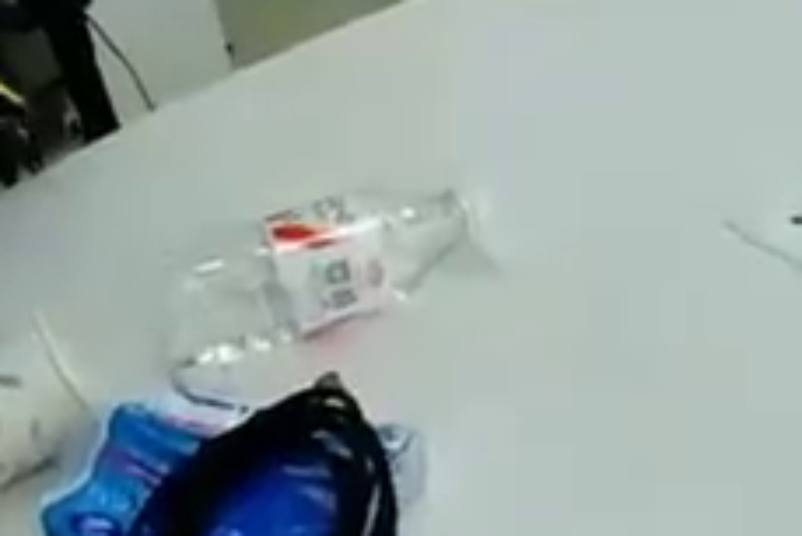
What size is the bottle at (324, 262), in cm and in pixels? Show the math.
Real span ~ 15.2 cm
Opposite edges: (172, 322), (466, 208)
Span in the image = sqrt((466 - 172)**2 + (322 - 208)**2) = 315 px
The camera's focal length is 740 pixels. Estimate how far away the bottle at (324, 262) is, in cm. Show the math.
Depth = focal length * real span / span in the image = 740 * 15.2 / 315 = 35.7 cm
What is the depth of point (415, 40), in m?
0.631
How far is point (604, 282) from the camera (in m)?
0.357
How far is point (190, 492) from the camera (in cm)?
28.4
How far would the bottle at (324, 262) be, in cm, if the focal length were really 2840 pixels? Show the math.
Depth = focal length * real span / span in the image = 2840 * 15.2 / 315 = 137.0 cm
